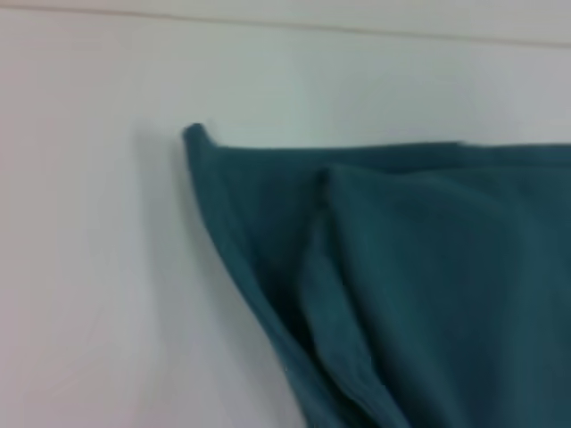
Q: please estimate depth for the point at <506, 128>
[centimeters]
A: 34.9 centimeters
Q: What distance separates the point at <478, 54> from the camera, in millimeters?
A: 377 millimeters
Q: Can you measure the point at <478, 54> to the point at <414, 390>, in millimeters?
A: 243 millimeters
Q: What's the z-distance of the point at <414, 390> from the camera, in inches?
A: 9.7 inches
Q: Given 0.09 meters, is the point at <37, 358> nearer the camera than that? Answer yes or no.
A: No
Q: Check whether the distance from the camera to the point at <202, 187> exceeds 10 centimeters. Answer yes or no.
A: Yes
